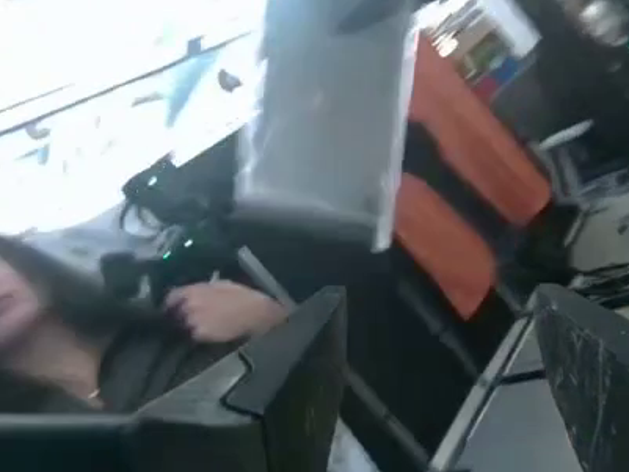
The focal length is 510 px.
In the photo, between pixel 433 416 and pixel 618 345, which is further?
pixel 433 416

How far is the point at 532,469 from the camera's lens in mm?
1626

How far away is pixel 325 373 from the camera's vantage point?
0.097 meters

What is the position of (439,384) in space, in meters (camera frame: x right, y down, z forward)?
(0.604, 0.712, 2.361)

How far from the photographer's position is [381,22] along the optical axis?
10.30 inches

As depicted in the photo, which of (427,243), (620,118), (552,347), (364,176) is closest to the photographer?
(552,347)

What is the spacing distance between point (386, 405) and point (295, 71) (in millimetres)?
2173

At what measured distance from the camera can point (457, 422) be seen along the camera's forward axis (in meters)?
2.305

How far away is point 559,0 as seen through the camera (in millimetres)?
510

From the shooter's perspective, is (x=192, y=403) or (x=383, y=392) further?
(x=383, y=392)

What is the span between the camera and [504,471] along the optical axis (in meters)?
1.736

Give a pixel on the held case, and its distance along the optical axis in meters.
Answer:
(327, 134), 0.268 meters

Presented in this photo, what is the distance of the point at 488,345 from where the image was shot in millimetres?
2505

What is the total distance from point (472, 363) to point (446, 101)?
157.5cm

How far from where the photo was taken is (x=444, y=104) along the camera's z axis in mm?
3015

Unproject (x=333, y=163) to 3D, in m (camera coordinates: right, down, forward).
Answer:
(0.011, -0.038, 0.266)

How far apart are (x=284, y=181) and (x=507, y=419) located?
6.667 ft

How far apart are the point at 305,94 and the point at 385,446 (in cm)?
216.2
